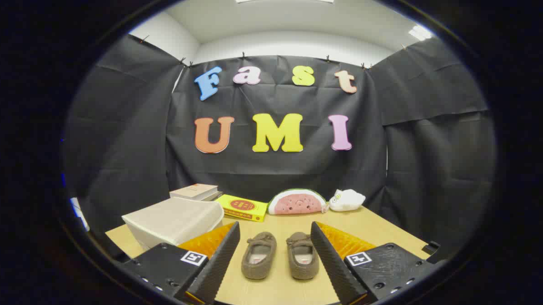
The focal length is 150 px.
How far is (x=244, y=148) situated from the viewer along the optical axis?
1.033 m

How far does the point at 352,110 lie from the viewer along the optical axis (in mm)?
996

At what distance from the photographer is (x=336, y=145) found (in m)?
1.002

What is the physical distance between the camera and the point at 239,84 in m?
1.074

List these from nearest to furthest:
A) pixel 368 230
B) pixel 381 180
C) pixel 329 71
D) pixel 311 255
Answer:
pixel 311 255 → pixel 368 230 → pixel 381 180 → pixel 329 71

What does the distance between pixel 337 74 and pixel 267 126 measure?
85.1 cm

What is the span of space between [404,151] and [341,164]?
1.781 ft

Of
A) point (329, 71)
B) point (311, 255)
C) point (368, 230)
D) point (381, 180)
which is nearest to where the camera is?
point (311, 255)

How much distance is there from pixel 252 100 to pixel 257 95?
0.064m

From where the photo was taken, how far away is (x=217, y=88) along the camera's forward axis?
1087mm

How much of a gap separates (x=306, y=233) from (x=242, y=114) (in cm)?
96.6

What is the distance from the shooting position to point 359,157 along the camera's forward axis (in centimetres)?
98.5

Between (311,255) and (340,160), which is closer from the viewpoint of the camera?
(311,255)

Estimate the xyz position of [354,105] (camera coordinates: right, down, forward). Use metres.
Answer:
(0.664, -0.451, 0.998)

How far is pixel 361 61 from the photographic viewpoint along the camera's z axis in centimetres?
101.8

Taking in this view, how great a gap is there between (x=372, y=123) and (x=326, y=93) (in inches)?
18.67

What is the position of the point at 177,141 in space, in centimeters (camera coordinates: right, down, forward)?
(-77.4, -11.2, 101.6)

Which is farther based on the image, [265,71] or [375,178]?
[265,71]

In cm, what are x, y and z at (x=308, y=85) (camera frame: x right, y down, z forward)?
(29.1, -62.8, 104.4)

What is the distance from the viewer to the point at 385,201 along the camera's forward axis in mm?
889

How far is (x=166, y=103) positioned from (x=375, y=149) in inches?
73.21

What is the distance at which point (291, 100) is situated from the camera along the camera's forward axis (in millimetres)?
1041

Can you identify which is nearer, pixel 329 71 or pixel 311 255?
pixel 311 255
